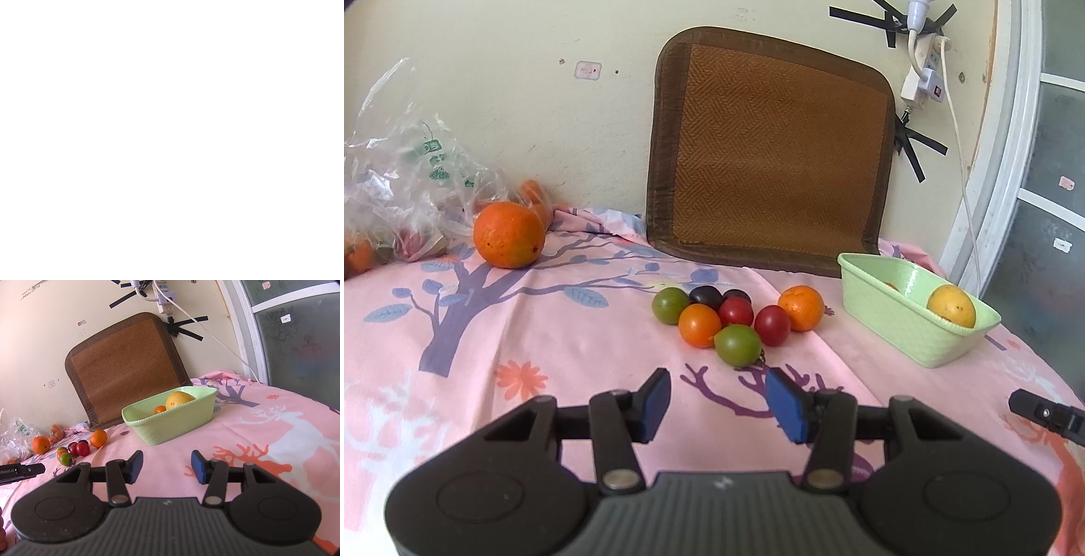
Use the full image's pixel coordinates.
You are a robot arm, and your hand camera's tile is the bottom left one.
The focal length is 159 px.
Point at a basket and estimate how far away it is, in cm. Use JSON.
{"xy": [170, 424], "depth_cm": 24.6}
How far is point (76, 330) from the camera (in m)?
0.46
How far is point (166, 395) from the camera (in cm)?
40.2
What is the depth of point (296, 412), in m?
0.20
